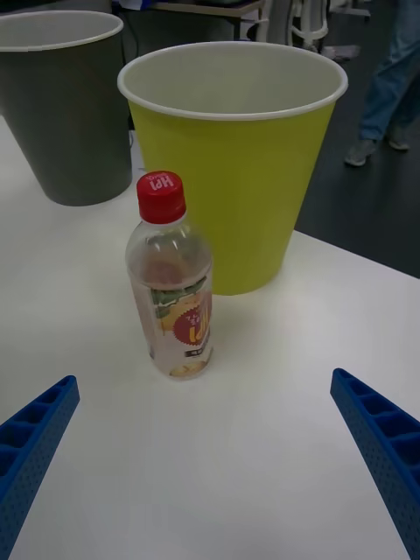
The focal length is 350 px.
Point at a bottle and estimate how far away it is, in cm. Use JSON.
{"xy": [176, 288], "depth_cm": 25.1}
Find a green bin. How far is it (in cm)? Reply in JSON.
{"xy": [233, 166], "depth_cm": 28.5}
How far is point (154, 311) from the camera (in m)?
0.274
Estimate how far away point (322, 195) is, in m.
1.831
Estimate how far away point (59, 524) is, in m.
0.272
